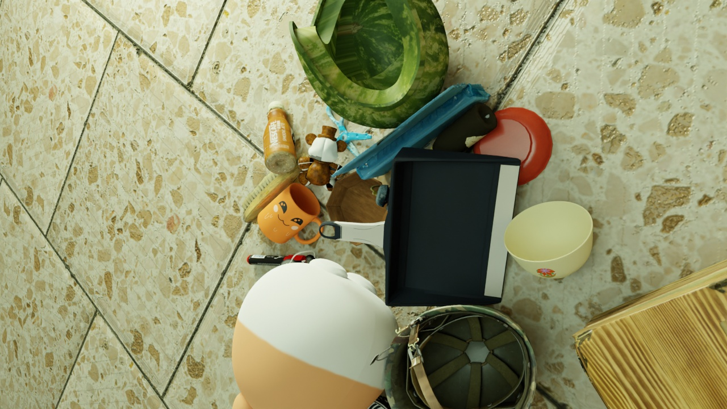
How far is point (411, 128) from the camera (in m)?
0.78
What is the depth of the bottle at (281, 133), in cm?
99.3
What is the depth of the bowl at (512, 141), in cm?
78.7
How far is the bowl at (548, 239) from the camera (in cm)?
72.9
